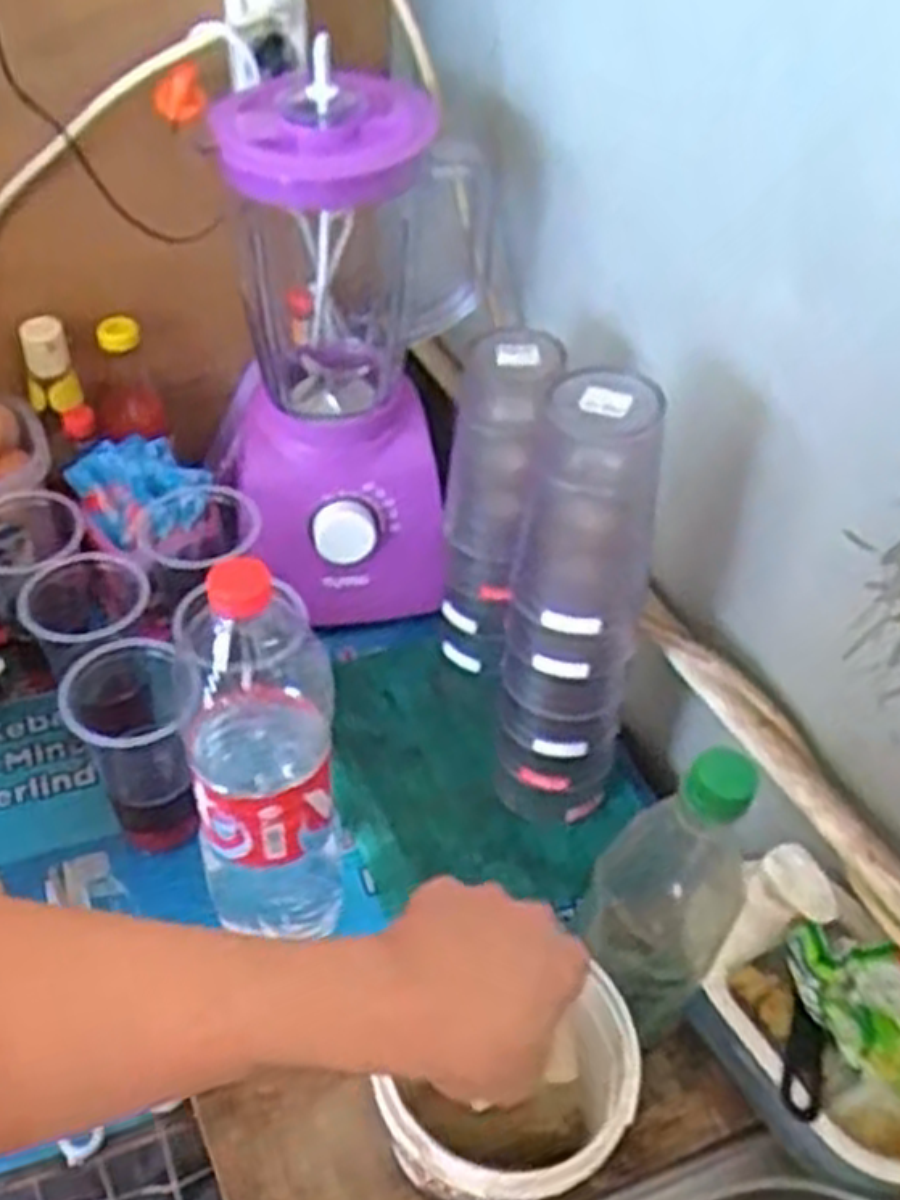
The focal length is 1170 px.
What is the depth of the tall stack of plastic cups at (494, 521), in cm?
83.0
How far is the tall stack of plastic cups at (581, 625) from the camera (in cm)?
74.3
